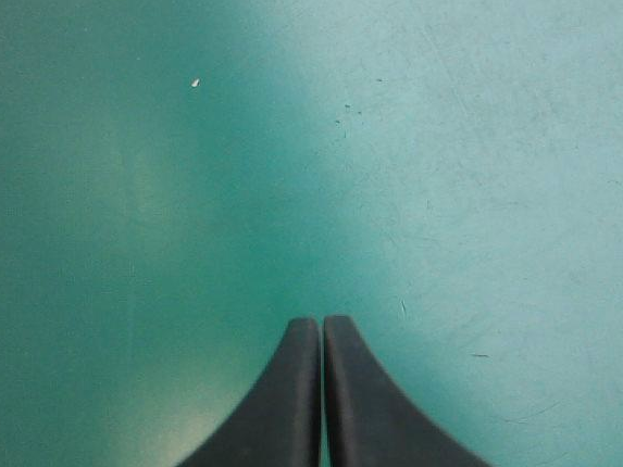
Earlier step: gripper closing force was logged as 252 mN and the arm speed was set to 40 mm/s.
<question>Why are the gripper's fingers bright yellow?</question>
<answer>They aren't yellow; they're dark grey.</answer>
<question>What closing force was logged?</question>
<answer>The logged closing force was 252 mN.</answer>
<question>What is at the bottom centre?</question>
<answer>Dark gripper fingers</answer>
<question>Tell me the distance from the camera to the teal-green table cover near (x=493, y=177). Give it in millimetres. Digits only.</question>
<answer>345</answer>
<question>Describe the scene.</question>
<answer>The camera looks down at a flat, teal-green surface with scattered scuffs, scratches and small dark marks. Dark gripper fingers reach in from the bottom edge. Nothing else is lying in view apart from tiny specks.</answer>
